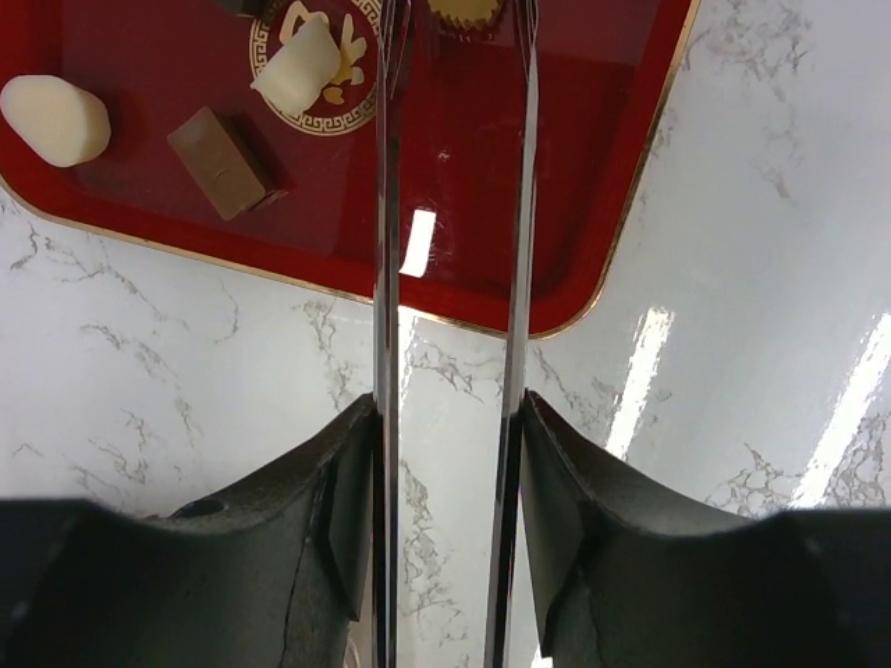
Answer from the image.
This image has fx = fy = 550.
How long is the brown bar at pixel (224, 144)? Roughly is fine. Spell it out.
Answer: Four centimetres.
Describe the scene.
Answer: A gripper with two long, shiny fingers points over a red tray with gold trim. The tray holds a few small items, including pale pieces and a brown block, and has a gold design on it. It sits on a white surface with grey marble-like veins, which reflects bright strips of light.
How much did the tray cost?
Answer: The photo doesn't show the tray's price, so I can't tell.
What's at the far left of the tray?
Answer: It's a smooth, cream-coloured piece with a rounded end.
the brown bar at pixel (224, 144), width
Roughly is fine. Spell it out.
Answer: Two centimetres.
